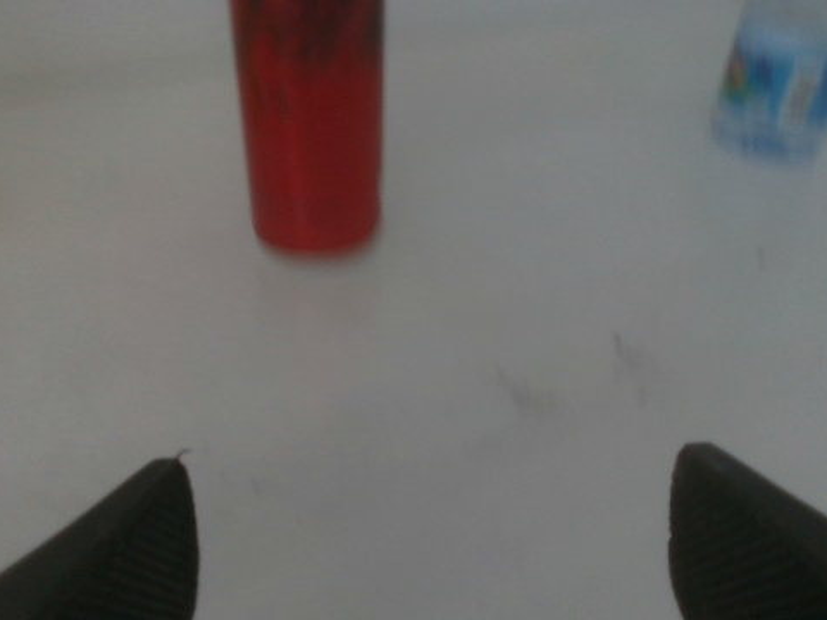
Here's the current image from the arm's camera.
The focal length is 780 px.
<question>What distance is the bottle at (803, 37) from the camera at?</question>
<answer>The camera is separated from the bottle at (803, 37) by 391 mm.</answer>
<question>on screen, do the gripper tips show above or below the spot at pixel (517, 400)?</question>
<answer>The gripper tips appear below the spot at pixel (517, 400) in the 2D image.</answer>
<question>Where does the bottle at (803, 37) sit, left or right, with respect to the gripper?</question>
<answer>From the hand's current position, the bottle at (803, 37) is to the right.</answer>
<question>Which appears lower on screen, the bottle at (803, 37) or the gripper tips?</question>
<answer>The gripper tips are lower in the photo.</answer>
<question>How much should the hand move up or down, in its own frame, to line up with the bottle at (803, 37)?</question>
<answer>On the wrist cam picture, the bottle at (803, 37) is away from where the fingers aim, vertically, by 53 mm up.</answer>
